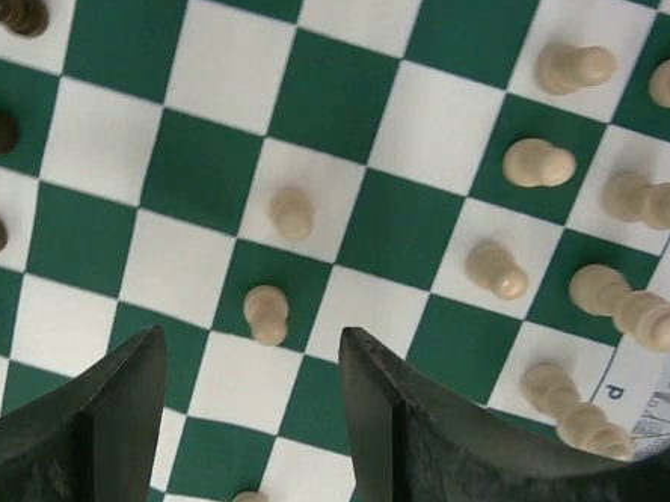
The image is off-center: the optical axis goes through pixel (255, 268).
Suppose the fingertips of the gripper sit at the origin. Along the camera axes, x right, y down, z forward, where is the stray pawn, in cm? Answer: (0.6, -0.3, 5.2)
